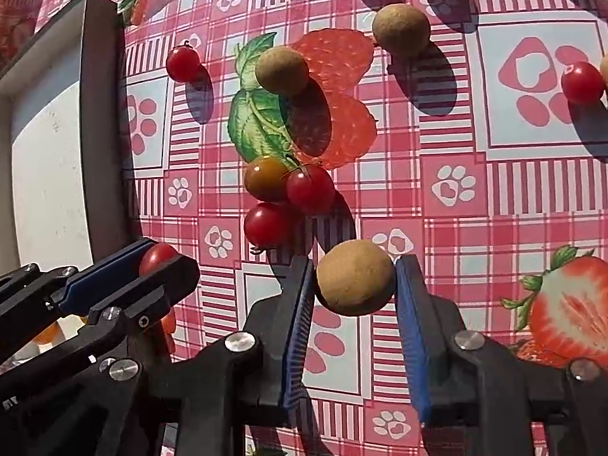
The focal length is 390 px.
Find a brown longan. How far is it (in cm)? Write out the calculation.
Location: (354, 277)
Edge pixels: (353, 239), (357, 316)
Apparent span = sqrt((357 - 353)^2 + (316 - 239)^2) = 77 px
Physical span ≈ 2.3 cm
Depth = focal length * physical span / apparent span = 390 * 2.3 / 77 = 11.6 cm
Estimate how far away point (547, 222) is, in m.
0.158
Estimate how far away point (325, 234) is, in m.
0.189
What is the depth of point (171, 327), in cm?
21.3
